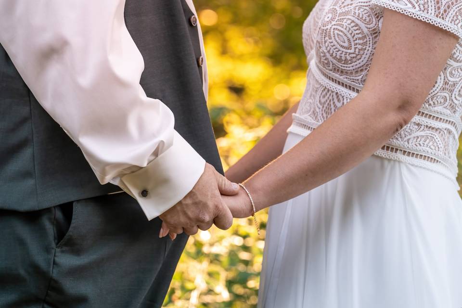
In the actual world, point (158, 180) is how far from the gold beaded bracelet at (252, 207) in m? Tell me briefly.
0.168 metres or so.

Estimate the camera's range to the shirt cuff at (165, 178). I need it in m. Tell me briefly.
1.136 metres.

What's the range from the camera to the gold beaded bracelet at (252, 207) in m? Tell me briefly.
Looks like 1.233 metres.

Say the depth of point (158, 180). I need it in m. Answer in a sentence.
It's roughly 1.135 metres from the lens.

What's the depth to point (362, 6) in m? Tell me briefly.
1.225 metres from the camera.

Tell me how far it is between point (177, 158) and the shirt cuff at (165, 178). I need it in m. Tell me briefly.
approx 0.031 metres

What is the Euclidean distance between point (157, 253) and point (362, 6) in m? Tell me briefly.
Best guess: 0.465 metres.

